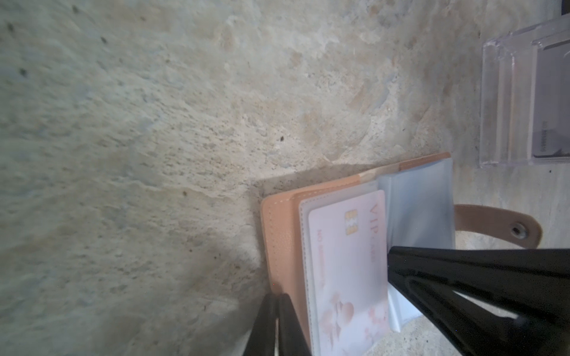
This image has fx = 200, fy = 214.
lens-to-point at <85, 83> distance:
6 cm.
lens-to-point at <450, 142> distance:
16 cm.
lens-to-point at <440, 132> distance:
15 cm.
lens-to-point at <78, 68> distance:
6 cm.
lens-to-point at <242, 289> distance:
9 cm.
lens-to-point at <345, 168> distance:
11 cm.
